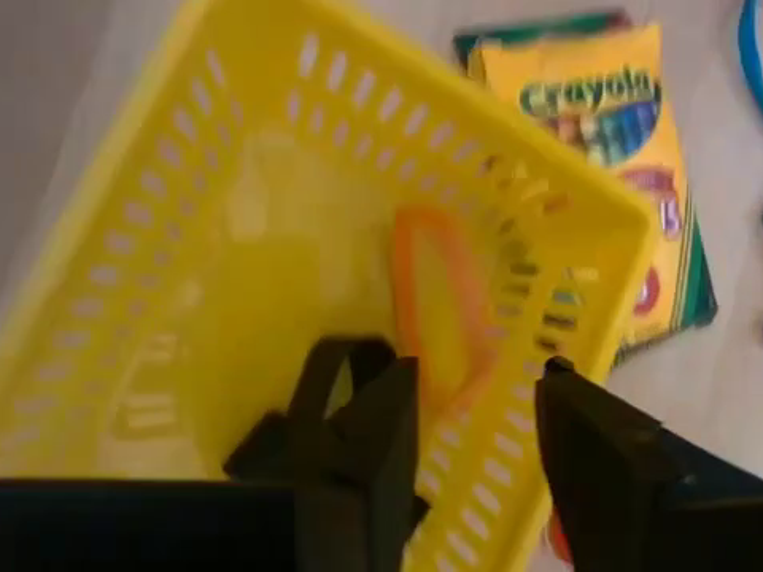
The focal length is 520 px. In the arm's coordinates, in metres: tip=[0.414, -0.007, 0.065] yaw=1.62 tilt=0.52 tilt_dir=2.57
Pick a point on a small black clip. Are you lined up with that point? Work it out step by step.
Small black clip: pixel (329, 382)
Where the gripper would land: (405, 362)
Gap right in the image ≈ -0.026 m
Gap up in the image ≈ -0.003 m
Image right, in the arm's axes = (cos(yaw), sin(yaw)) = (cos(1.62), sin(1.62)) = (-0.049, 0.999)
Image up, in the arm's axes = (-sin(yaw), cos(yaw)) = (-0.999, -0.049)
Move = gap right × image right + gap up × image up = -0.026 × (-0.049, 0.999) + (-0.003) × (-0.999, -0.049) = (0.004, -0.026) m
New position = tip + move = (0.414, -0.007) + (0.004, -0.026) = (0.418, -0.033) m
Distance to move = √(0.004² + (-0.026)²) = 0.026 m
Lined up (within 0.02 m)? 0.026 ≥ 0.02, so no
